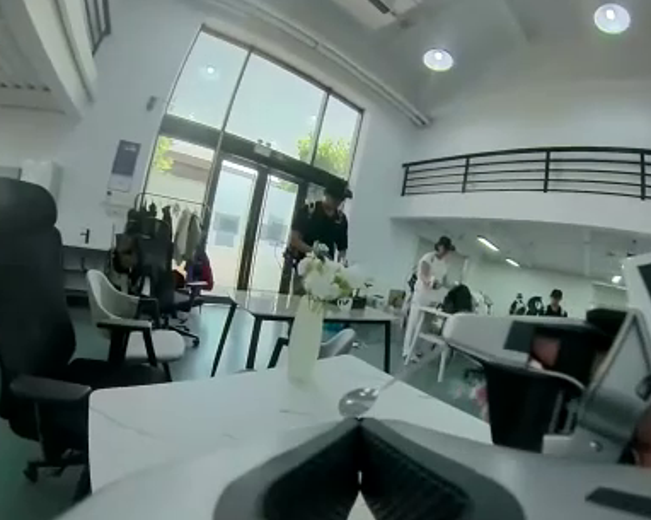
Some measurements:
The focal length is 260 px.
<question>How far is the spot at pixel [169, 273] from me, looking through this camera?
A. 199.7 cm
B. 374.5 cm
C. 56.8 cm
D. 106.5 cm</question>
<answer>A. 199.7 cm</answer>
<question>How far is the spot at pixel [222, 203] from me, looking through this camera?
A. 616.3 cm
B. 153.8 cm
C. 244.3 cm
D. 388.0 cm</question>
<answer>D. 388.0 cm</answer>
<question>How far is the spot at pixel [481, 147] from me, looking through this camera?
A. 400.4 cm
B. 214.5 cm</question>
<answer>A. 400.4 cm</answer>
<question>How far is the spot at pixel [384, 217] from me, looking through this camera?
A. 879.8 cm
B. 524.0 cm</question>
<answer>B. 524.0 cm</answer>
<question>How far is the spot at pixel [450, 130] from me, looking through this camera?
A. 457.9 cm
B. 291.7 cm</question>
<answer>A. 457.9 cm</answer>
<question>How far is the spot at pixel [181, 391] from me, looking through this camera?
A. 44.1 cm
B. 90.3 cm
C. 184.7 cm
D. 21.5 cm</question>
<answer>A. 44.1 cm</answer>
